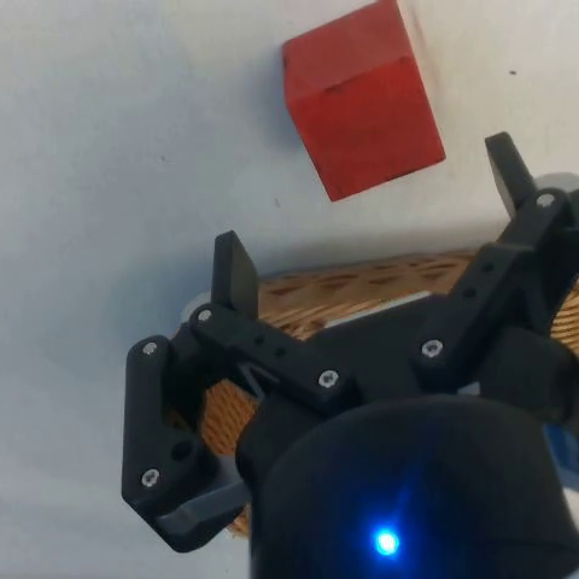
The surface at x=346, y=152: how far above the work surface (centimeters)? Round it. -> 5 cm
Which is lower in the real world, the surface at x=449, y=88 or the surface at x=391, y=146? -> the surface at x=449, y=88
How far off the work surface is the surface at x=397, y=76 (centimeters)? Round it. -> 5 cm
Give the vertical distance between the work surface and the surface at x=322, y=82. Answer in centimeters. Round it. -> 5 cm
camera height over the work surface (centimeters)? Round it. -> 29 cm
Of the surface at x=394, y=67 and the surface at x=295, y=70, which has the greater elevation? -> the surface at x=394, y=67
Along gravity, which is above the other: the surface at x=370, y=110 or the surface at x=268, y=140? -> the surface at x=370, y=110
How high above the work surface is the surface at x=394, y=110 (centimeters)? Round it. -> 5 cm
